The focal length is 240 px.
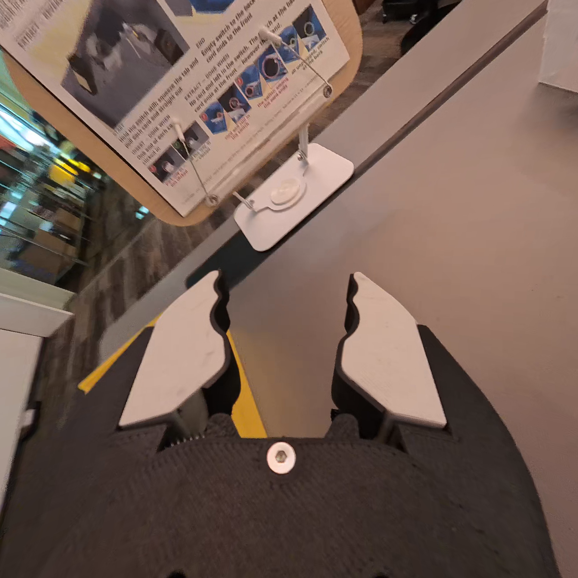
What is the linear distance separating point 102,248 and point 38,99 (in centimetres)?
349.8

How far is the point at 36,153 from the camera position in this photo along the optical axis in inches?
149.48

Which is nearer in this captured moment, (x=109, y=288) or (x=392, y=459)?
(x=392, y=459)

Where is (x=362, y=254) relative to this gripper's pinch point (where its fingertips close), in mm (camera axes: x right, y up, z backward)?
(103, 39, -193)

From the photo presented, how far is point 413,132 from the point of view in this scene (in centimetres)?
38.4

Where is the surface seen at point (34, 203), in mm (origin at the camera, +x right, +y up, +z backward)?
(-3375, 1126, -3211)

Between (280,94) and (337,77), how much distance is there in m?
0.076

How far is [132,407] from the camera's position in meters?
0.063

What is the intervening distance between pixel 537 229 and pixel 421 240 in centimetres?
10.5

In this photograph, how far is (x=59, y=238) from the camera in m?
2.997

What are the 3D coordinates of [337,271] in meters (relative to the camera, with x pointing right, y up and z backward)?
(0.070, 0.026, -0.345)

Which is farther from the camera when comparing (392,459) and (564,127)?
(564,127)

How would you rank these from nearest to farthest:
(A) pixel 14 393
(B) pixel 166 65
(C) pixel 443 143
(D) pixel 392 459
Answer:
(D) pixel 392 459 < (B) pixel 166 65 < (C) pixel 443 143 < (A) pixel 14 393

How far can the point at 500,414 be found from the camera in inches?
8.15

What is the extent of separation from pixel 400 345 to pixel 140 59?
0.364 m

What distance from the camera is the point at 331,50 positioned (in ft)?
0.928

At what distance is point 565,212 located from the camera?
0.801ft

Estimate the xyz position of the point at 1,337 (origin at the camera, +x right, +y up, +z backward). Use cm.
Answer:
(-280.6, -46.8, -236.5)

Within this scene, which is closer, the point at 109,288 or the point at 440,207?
the point at 440,207

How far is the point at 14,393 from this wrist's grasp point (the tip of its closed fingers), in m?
3.281

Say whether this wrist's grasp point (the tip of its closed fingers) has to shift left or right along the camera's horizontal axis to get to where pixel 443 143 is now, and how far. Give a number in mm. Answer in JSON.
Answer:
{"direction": "right", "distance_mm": 223}

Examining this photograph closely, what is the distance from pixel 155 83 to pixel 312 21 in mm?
187

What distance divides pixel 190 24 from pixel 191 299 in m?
0.319

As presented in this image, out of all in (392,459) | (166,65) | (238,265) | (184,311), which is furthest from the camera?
(238,265)

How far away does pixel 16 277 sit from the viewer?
2.489 meters

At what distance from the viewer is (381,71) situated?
1.681 meters

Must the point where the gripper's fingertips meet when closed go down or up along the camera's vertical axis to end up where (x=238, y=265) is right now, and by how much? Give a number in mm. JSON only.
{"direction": "up", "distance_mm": 35}
